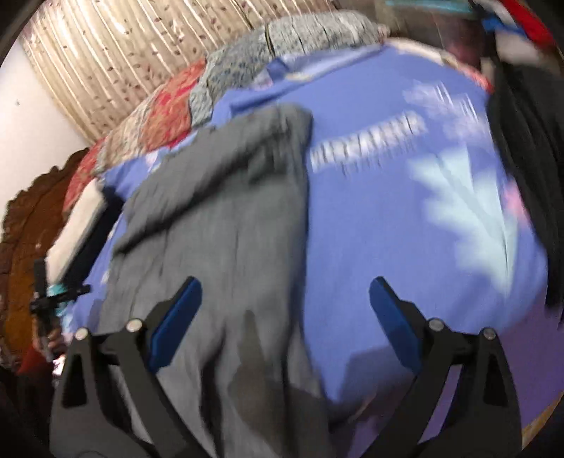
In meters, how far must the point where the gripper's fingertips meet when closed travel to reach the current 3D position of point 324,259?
0.071

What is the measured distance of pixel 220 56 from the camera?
59.5 centimetres

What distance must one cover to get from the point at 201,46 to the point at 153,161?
91.3cm

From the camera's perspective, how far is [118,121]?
1.136m

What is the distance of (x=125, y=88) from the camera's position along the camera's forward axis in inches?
38.10

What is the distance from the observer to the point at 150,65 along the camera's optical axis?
2.945 ft

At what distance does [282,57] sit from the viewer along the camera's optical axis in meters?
0.501

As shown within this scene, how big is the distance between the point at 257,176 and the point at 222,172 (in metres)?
0.049

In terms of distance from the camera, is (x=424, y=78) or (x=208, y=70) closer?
(x=424, y=78)

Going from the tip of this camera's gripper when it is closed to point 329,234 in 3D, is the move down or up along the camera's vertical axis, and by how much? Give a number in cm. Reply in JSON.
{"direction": "up", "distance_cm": 2.5}

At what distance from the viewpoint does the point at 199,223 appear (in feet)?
0.869

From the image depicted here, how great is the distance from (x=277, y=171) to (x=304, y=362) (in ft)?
0.687

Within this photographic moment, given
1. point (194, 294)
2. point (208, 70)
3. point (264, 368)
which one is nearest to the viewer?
point (194, 294)

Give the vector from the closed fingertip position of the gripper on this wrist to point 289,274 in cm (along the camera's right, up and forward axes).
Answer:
(0.2, -0.7, 5.0)

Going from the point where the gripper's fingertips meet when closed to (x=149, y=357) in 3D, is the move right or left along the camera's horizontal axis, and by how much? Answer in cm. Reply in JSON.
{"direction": "left", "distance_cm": 4.8}

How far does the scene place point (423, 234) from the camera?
15.8 centimetres

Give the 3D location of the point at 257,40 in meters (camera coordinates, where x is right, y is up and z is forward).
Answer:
(-0.090, 0.584, 0.508)

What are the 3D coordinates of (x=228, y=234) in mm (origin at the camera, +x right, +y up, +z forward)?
(-63, -13, 235)

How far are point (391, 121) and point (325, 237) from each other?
0.635ft

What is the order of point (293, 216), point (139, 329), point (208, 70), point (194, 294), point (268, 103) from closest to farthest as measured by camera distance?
point (139, 329), point (194, 294), point (293, 216), point (268, 103), point (208, 70)

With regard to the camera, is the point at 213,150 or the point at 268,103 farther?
the point at 268,103

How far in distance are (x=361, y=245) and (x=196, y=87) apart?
72.0 centimetres

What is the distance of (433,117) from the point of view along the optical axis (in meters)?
0.218

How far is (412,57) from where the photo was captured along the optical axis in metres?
0.354

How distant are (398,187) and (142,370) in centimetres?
23.0

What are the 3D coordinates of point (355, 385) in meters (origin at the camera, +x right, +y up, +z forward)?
(0.051, -0.119, 0.120)

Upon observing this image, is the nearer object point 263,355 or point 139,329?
point 139,329
